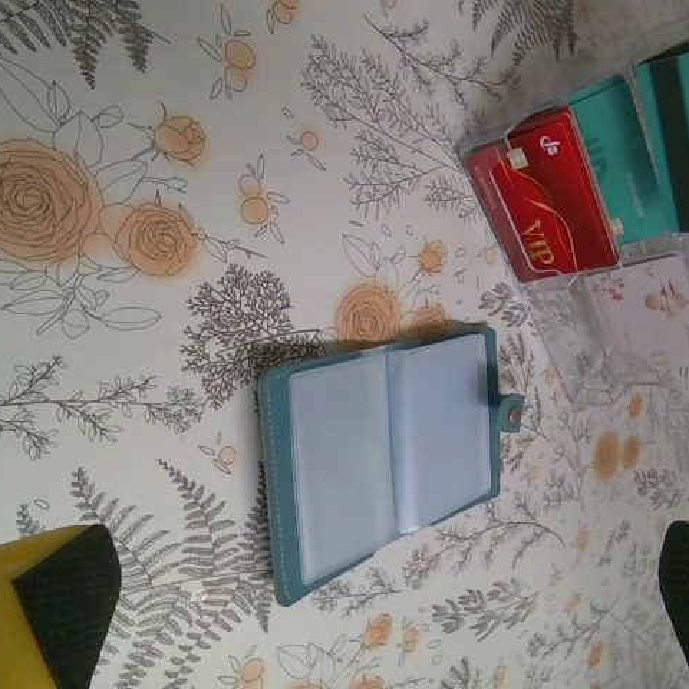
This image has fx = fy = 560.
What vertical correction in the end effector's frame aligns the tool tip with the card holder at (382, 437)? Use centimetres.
Down: 8.8 centimetres.

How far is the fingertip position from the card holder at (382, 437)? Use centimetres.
About 18.0 centimetres.

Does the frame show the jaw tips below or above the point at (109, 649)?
Above.

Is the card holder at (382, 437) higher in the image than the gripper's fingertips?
Yes.

